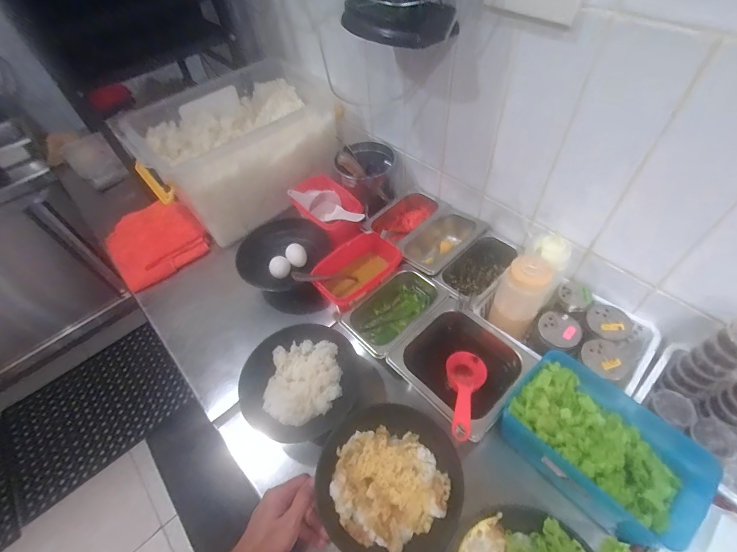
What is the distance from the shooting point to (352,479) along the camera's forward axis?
1.508 feet

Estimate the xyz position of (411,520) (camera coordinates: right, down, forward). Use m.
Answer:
(0.053, 0.302, 0.448)

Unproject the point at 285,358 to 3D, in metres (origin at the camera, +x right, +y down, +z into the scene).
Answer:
(-0.138, 0.137, 0.603)

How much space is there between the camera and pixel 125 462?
52.17 inches

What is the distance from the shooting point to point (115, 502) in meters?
1.25

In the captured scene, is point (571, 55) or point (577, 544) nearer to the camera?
point (577, 544)

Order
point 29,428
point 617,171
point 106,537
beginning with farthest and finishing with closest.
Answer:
1. point 29,428
2. point 106,537
3. point 617,171

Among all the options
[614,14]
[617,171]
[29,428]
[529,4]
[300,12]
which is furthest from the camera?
[29,428]

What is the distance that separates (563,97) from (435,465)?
0.52m

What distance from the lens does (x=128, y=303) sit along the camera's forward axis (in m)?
1.58

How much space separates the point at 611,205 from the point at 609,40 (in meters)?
0.21

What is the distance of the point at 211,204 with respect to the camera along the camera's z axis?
0.76 metres

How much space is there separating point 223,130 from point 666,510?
102.5 cm

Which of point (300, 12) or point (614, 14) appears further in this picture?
point (300, 12)

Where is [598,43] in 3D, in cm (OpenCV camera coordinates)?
(26.4, -26.7, 41.6)

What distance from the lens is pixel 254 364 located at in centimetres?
58.2

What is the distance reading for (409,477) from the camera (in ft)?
1.53

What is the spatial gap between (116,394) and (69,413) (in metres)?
0.18

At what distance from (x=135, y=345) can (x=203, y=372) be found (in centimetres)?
125.4

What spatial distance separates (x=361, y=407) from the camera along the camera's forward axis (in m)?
0.52

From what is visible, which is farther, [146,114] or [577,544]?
[146,114]

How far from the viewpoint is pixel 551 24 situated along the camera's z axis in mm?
439

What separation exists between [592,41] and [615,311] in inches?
15.24
